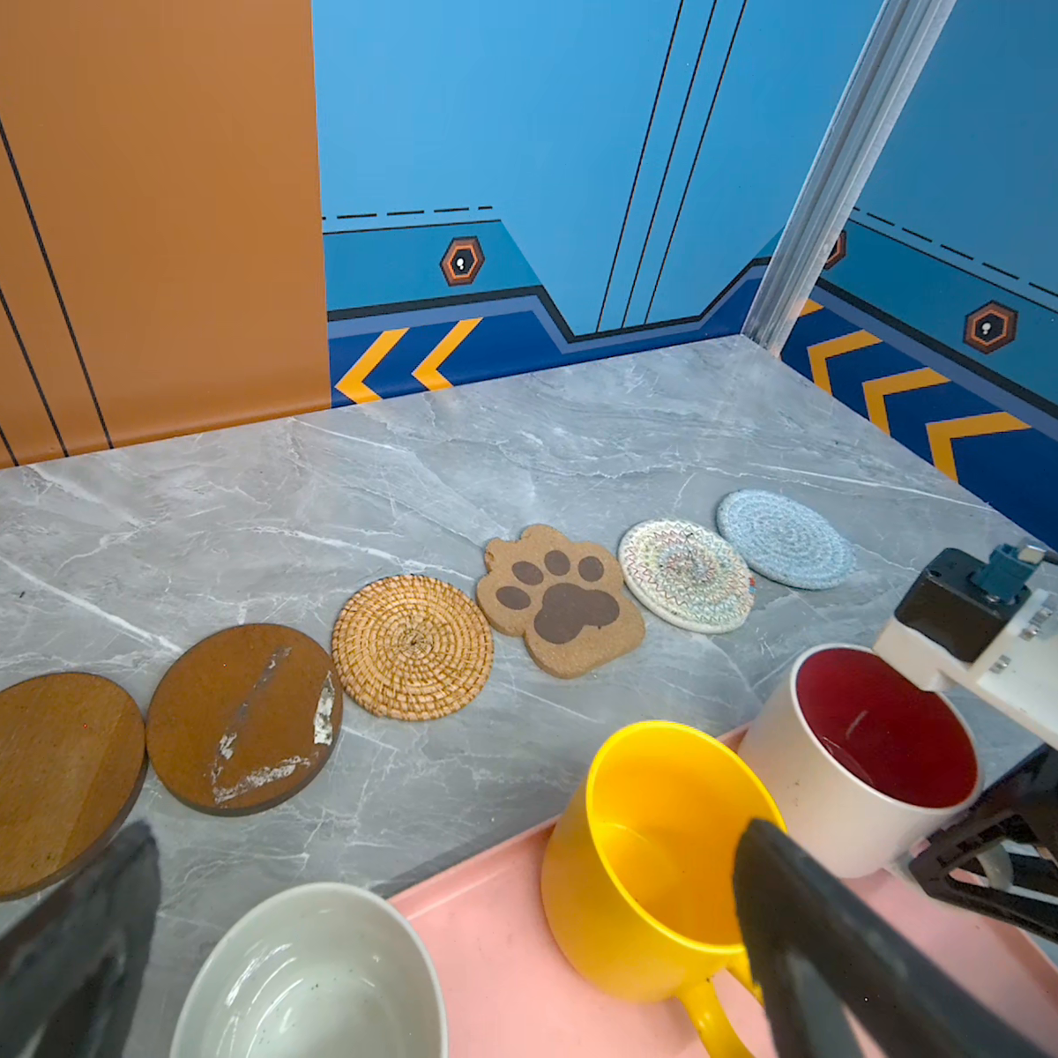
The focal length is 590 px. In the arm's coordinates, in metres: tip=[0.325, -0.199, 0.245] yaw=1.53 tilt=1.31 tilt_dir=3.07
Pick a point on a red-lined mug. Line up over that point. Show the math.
Red-lined mug: pixel (860, 747)
Going straight down, the gripper lands: below the image
Gap right in the image ~ 0.254 m
Gap up in the image ~ 0.127 m
Image right, in the arm's axes = (cos(yaw), sin(yaw)) = (cos(1.53), sin(1.53)) = (0.041, 0.999)
Image up, in the arm's axes = (-sin(yaw), cos(yaw)) = (-0.999, 0.041)
Move = gap right * image right + gap up * image up = 0.254 * (0.041, 0.999) + 0.127 * (-0.999, 0.041) = (-0.116, 0.259) m
Target = tip + move = (0.325, -0.199) + (-0.116, 0.259) = (0.209, 0.060) m
Distance to move = sqrt((-0.116)**2 + 0.259**2) = 0.284 m
Lined up before the move (within 0.02 m)? 0.284 >= 0.02, so no
